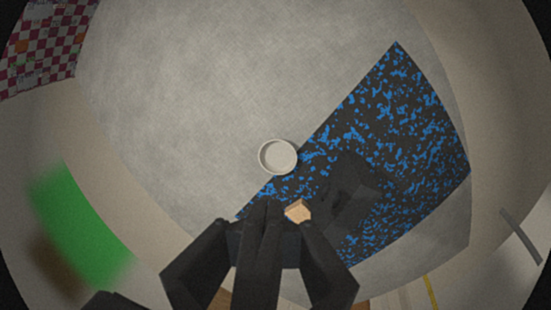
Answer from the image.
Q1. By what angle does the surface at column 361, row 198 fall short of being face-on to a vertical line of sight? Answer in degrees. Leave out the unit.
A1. 0

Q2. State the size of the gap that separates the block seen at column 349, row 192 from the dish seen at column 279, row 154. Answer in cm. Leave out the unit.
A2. 5.3

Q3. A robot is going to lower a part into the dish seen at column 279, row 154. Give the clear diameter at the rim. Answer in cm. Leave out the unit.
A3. 5.1

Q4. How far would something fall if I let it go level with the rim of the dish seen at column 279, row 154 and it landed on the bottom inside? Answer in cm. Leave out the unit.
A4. 1.0

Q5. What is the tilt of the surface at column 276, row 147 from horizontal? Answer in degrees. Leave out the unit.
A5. 0

